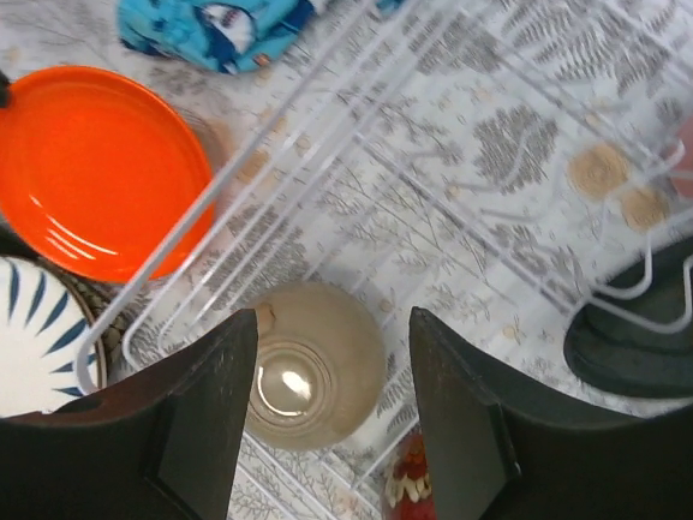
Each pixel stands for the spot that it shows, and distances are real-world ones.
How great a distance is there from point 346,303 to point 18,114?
237 millimetres

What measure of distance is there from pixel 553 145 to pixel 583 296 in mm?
107

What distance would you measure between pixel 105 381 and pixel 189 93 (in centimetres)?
22.7

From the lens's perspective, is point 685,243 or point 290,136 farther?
point 290,136

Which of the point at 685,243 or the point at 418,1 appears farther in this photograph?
the point at 418,1

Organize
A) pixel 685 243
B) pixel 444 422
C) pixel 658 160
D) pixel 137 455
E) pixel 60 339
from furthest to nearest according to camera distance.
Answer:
pixel 60 339 → pixel 658 160 → pixel 685 243 → pixel 444 422 → pixel 137 455

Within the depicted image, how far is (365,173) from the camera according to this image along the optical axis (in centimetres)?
34.9

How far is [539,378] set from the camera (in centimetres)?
33.2

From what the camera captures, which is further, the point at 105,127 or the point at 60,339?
the point at 60,339

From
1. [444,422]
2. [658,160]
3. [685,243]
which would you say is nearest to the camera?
[444,422]

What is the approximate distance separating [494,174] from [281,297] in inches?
6.86

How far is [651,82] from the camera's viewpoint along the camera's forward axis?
0.328m

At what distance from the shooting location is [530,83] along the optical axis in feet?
1.106

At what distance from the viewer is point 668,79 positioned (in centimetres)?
32.6

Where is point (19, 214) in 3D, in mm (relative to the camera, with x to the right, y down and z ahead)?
(-224, -31, 315)

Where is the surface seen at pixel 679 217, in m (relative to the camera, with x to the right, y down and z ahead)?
(0.228, -0.029, 0.324)

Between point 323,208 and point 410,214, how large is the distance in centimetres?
6.4

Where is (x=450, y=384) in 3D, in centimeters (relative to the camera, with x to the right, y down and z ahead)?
(2.1, 2.5, 9.7)

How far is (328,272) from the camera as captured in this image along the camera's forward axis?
35.0 centimetres

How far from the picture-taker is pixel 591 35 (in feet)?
1.093

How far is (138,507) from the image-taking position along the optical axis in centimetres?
6.5

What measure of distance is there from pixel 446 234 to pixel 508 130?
0.087 m

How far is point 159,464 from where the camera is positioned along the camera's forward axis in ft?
0.228
